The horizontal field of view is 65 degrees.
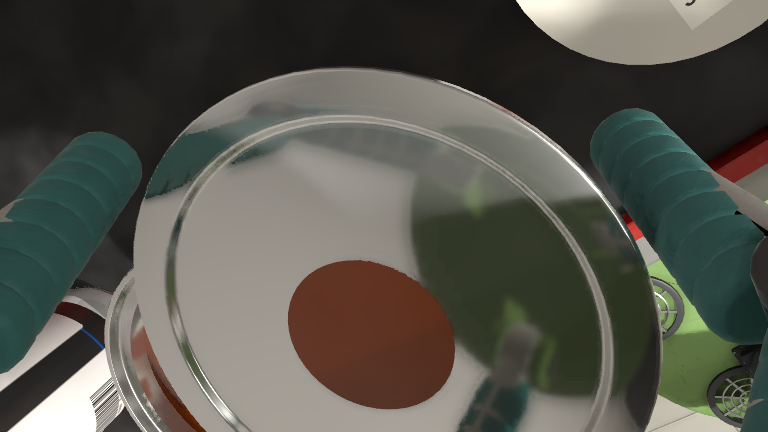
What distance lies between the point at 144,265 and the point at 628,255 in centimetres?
8.8

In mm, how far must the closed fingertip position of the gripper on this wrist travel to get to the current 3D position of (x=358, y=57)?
155

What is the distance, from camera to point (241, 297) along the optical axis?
11.7 centimetres

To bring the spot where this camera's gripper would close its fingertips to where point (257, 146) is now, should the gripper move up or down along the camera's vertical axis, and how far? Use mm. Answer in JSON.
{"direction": "up", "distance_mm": 23}

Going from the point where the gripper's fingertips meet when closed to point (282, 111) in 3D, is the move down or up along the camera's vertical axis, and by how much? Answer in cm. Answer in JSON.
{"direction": "up", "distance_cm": 2.8}

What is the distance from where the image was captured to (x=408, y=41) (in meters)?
0.253

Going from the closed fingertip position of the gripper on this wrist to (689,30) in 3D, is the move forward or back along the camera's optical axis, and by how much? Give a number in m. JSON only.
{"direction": "forward", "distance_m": 0.022}

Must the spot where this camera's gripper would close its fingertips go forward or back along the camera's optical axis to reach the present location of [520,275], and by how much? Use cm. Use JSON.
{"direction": "back", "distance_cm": 3.2}

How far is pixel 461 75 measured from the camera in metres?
0.252

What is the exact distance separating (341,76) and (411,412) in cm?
6.5

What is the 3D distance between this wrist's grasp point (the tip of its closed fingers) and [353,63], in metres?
0.155

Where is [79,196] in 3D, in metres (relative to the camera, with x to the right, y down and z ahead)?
(-0.047, -0.003, 0.094)

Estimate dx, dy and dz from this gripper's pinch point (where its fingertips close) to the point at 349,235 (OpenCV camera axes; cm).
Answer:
(-0.4, -0.8, -2.5)

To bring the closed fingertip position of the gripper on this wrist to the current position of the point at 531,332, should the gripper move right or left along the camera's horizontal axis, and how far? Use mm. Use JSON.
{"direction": "right", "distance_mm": 27}

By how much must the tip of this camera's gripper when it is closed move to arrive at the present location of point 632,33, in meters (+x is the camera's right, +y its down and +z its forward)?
(0.066, -0.058, 0.026)

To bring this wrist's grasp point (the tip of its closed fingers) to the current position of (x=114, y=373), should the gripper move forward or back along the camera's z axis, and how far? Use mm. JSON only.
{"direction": "forward", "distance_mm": 82}

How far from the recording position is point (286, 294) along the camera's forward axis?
113mm

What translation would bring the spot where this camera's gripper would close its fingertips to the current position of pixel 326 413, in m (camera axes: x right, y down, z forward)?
(-0.009, 0.029, -0.007)

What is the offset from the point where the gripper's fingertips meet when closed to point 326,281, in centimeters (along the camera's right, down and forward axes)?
(-0.8, 0.1, -2.0)

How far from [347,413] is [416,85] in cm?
6.8
